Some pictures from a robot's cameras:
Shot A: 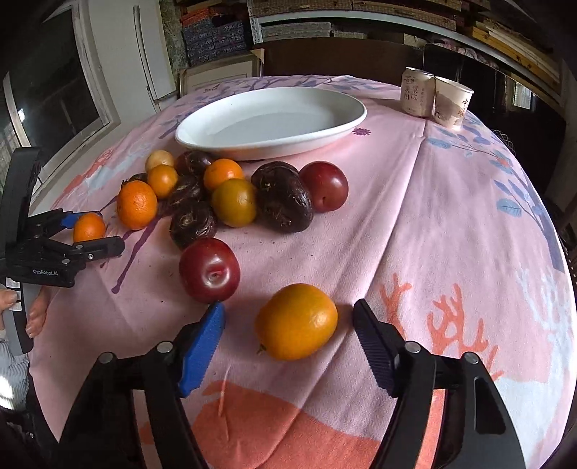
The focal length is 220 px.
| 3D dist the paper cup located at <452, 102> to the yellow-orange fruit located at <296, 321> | 39.5 centimeters |
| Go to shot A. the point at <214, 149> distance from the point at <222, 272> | 13.0 centimeters |
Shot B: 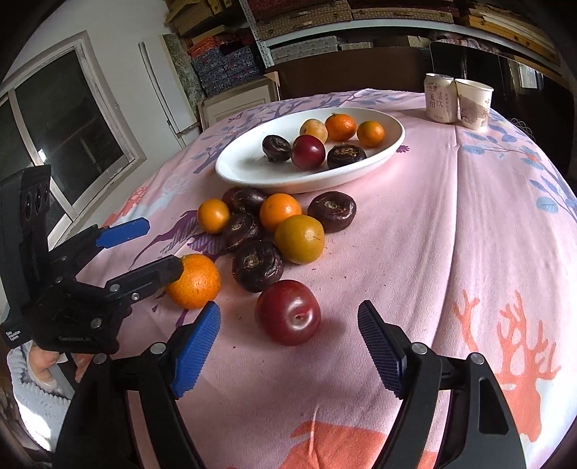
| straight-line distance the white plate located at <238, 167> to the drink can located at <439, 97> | 36.0 centimeters |
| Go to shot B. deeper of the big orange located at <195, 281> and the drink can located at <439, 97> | The drink can |
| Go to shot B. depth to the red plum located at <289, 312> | 11.4 centimeters |
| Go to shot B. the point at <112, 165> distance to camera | 99.8 centimeters |
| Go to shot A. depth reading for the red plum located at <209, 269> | 11.4 centimeters |
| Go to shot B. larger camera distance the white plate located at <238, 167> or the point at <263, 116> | The point at <263, 116> |
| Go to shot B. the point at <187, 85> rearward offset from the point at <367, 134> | 94.1 centimeters |
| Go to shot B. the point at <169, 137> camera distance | 122.8 centimeters |
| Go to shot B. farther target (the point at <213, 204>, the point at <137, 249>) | The point at <137, 249> |
